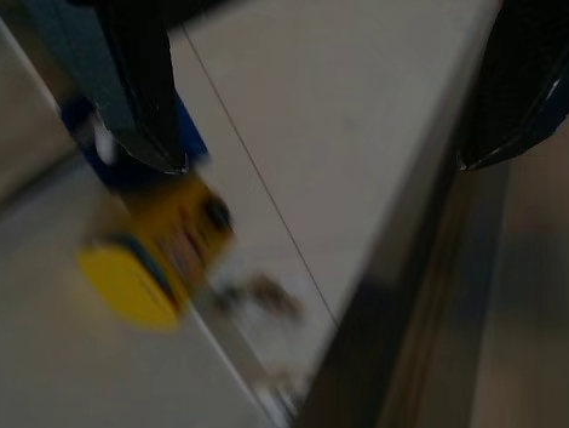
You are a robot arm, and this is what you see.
The camera sees the spot at pixel <176, 220> at a depth of 93.2 cm.
The spot at pixel <182, 273> has a depth from the camera of 92.5 cm.
The distance between the lens and the spot at pixel <243, 308> is 118.1 cm.
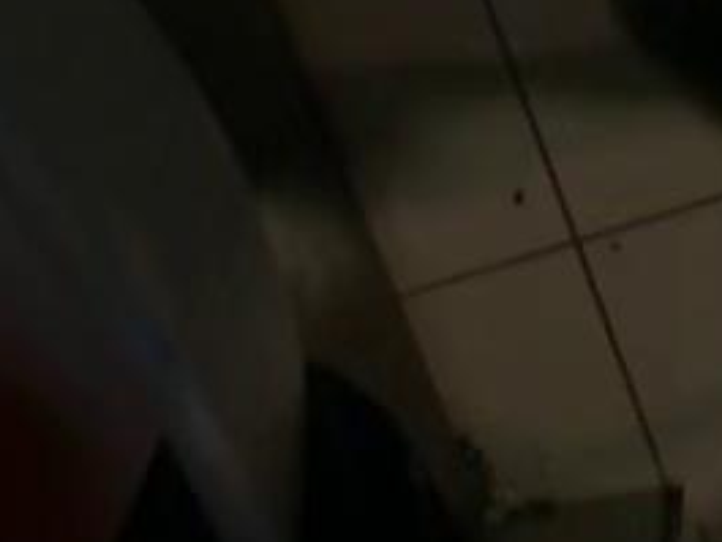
The camera sees the spot at pixel <216, 507> at a depth of 6.5 cm.
The spot at pixel <140, 349> has a depth from the camera of 6.1 cm.
The distance between the lens and the spot at pixel <516, 309> is 73.3 cm.
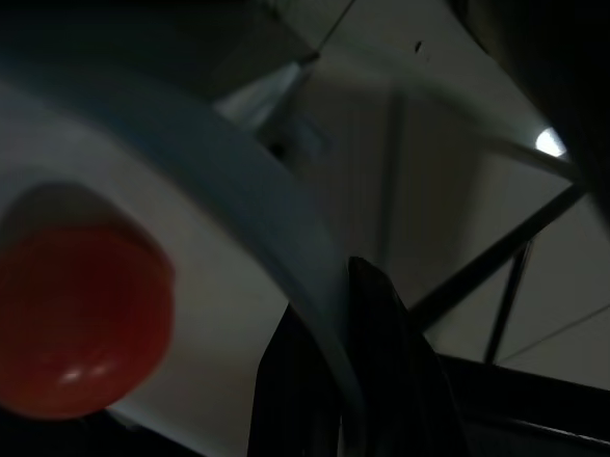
The camera sees the spot at pixel <338, 41> at a depth of 62.4 cm.
The spot at pixel <343, 20> has a depth from the camera of 60.6 cm.
The distance between the lens and the spot at pixel <315, 49> is 64.0 cm.
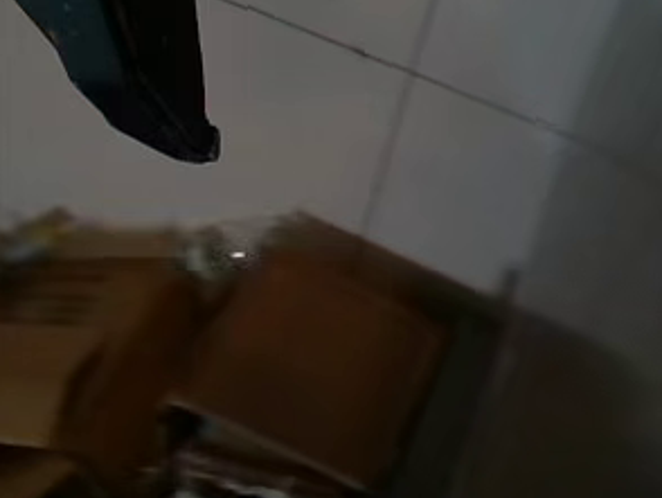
The camera sees the spot at pixel <501, 39> at a depth of 86.8 cm.
The spot at pixel <381, 456> has a depth from the camera of 93.8 cm.
The distance between the lens and the spot at pixel <336, 476> is 92.0 cm.
